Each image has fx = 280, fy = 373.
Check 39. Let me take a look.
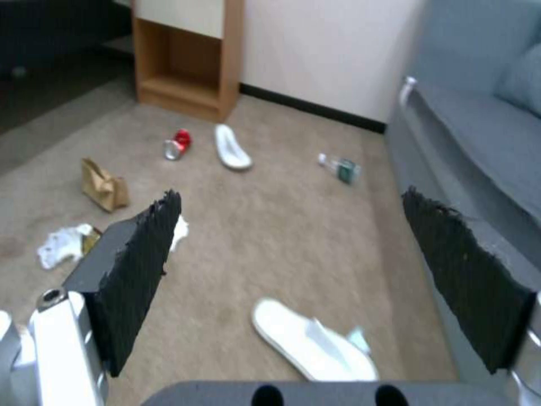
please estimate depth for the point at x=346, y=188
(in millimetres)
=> 1045
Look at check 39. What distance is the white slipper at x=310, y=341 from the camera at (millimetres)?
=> 540
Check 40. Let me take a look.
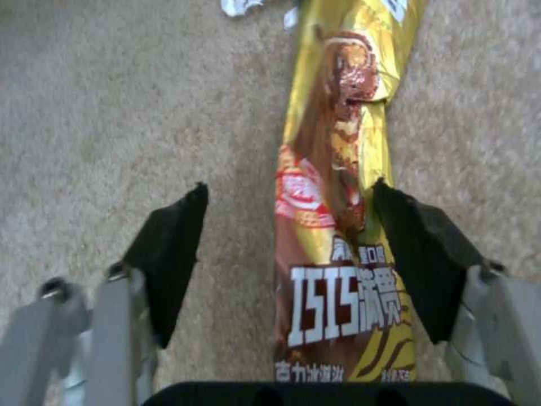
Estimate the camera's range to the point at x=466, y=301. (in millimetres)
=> 76
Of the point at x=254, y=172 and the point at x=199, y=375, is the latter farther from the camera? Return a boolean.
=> False
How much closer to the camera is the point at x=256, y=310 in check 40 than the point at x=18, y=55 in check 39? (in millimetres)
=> 651
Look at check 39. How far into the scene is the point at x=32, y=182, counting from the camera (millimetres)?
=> 766
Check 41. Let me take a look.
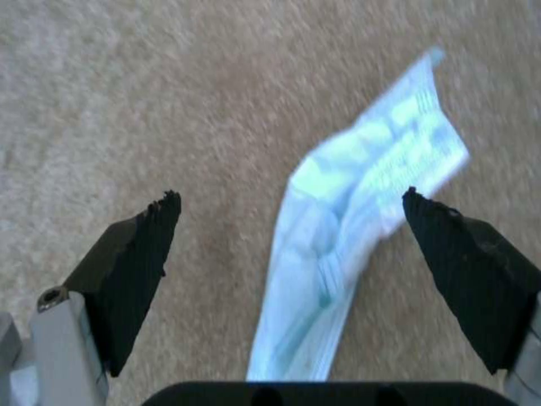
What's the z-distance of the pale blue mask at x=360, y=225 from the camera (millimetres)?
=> 149
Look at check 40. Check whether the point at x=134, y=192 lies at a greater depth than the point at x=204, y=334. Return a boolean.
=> True
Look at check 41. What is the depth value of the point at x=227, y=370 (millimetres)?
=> 154
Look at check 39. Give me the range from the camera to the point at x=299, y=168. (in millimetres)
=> 1082
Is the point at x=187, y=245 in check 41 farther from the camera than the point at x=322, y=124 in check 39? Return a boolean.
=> False
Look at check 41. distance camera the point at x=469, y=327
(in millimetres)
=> 85
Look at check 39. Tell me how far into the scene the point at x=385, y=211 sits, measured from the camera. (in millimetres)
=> 982
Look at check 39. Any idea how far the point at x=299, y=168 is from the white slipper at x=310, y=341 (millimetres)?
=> 623
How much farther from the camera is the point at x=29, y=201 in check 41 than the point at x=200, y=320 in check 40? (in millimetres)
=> 31
